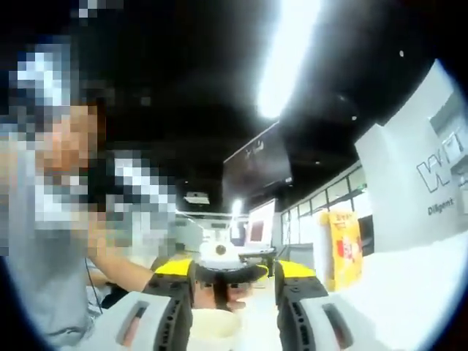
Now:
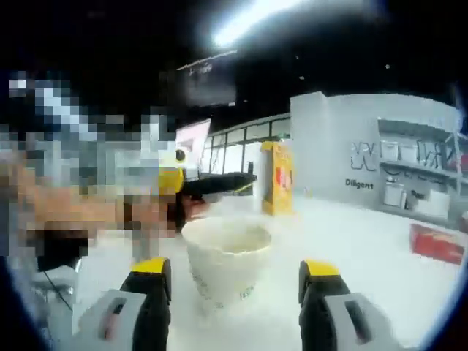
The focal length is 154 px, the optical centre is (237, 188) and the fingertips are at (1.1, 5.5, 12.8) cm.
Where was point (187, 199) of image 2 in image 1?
[229, 287]
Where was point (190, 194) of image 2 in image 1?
[230, 283]
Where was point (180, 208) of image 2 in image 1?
[224, 293]
